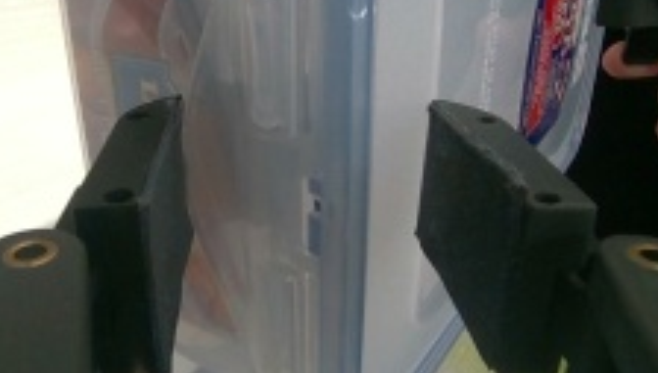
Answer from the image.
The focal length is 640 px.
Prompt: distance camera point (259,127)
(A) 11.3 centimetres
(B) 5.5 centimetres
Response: (A)

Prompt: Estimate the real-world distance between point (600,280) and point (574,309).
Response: 0.8 centimetres

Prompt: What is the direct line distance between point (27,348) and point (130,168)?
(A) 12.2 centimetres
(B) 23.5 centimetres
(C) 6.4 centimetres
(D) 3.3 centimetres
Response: (D)

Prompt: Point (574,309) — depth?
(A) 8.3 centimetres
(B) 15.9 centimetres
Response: (A)

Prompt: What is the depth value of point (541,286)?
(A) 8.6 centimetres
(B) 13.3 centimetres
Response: (A)

